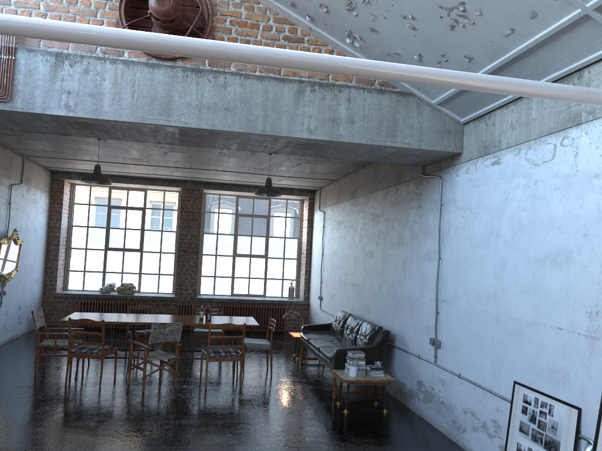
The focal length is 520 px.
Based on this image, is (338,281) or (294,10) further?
(338,281)

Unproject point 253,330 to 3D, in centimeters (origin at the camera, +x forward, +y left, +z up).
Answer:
(1402, 129, -282)

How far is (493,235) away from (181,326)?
15.3ft

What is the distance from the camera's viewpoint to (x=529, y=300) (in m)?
4.89

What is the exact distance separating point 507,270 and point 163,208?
1094cm

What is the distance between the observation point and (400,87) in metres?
6.25

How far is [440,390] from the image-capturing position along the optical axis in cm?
653

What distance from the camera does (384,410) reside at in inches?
281

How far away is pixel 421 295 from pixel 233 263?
8.32 meters

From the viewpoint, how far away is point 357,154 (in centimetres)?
675

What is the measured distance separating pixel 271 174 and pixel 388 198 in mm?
3880

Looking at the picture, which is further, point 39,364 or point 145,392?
point 39,364

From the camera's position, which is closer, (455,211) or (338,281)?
(455,211)

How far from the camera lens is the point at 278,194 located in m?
9.32

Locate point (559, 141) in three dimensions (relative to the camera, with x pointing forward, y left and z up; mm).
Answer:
(4602, -2286, 739)

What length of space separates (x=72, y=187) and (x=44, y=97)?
9187mm

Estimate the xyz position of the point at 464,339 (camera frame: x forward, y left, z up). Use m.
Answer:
(6.01, -1.89, -1.32)

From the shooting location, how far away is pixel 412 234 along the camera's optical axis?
301 inches

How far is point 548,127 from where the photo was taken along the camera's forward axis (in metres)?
4.77

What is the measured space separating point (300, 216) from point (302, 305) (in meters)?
2.60

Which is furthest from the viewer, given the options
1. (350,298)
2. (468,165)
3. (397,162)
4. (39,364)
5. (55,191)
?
(55,191)

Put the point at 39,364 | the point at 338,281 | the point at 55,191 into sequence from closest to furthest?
the point at 39,364, the point at 338,281, the point at 55,191

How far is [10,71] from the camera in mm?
5372
